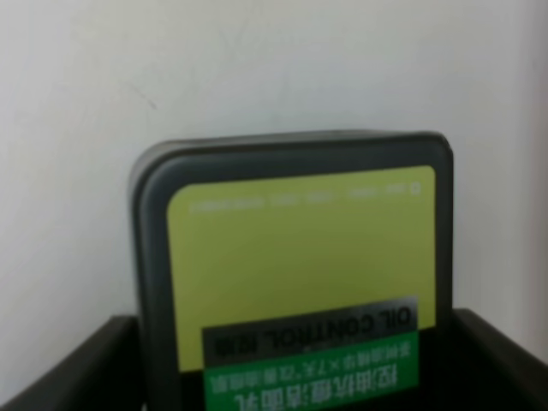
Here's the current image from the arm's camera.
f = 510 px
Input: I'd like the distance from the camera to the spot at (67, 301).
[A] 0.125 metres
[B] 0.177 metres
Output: A
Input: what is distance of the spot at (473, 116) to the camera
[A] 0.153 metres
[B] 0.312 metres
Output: A
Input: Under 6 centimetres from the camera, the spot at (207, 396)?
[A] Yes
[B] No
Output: B
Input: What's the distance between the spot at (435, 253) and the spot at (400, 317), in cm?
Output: 1.4 centimetres
